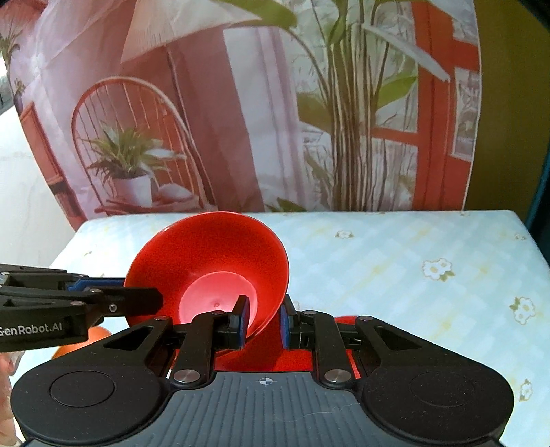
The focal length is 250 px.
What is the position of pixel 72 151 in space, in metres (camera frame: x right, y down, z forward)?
(-0.554, -0.256, 0.566)

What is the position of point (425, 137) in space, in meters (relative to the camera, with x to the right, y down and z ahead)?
(0.252, -0.159, 0.318)

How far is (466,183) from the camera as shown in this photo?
33.2 centimetres

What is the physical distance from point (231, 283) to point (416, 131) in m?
0.350

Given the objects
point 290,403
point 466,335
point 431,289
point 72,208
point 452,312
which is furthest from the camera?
point 72,208

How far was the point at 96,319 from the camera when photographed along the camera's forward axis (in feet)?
0.385

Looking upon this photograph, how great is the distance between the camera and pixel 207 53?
1.083ft

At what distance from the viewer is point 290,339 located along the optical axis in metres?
0.097

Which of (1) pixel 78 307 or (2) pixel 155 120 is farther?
(2) pixel 155 120

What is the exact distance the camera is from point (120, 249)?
44.1 cm

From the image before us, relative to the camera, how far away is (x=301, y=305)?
27.9cm

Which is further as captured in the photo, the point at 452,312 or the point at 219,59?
the point at 219,59

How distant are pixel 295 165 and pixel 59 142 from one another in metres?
0.695

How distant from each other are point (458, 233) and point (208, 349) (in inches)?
15.25

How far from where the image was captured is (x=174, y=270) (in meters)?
0.186

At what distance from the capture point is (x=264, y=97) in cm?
36.7

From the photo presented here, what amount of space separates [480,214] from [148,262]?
1.579 ft

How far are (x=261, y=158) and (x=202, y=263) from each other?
306 mm

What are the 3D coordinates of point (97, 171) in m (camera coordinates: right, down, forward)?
(-0.459, -0.190, 0.590)

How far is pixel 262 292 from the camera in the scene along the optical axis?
176mm

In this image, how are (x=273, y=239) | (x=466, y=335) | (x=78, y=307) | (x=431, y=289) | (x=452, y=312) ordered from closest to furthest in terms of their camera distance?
(x=78, y=307), (x=273, y=239), (x=466, y=335), (x=452, y=312), (x=431, y=289)

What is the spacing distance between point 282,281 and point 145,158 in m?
0.497

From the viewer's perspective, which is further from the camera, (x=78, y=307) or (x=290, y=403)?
(x=78, y=307)
